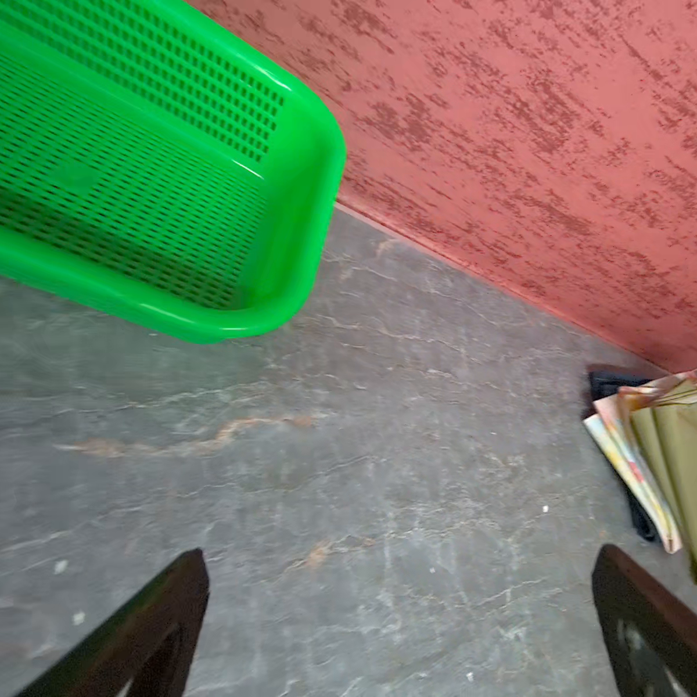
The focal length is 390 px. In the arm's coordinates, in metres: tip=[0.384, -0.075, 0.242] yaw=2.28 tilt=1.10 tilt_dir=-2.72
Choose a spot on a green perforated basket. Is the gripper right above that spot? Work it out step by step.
Green perforated basket: pixel (87, 146)
Spot straight below the gripper: (228, 599)
Error right in the image ≈ -0.181 m
Error up in the image ≈ 0.304 m
Image right, in the arm's axes = (cos(yaw), sin(yaw)) = (cos(2.28), sin(2.28)) = (-0.651, 0.759)
Image up, in the arm's axes = (-sin(yaw), cos(yaw)) = (-0.759, -0.651)
Move = error right · image right + error up · image up = -0.181 · (-0.651, 0.759) + 0.304 · (-0.759, -0.651) = (-0.113, -0.335) m
Goal = tip + move = (0.384, -0.075) + (-0.113, -0.335) = (0.271, -0.410) m
Length of the move = √((-0.113)² + (-0.335)²) = 0.354 m
Lined up (within 0.02 m)? 0.354 ≥ 0.02, so no
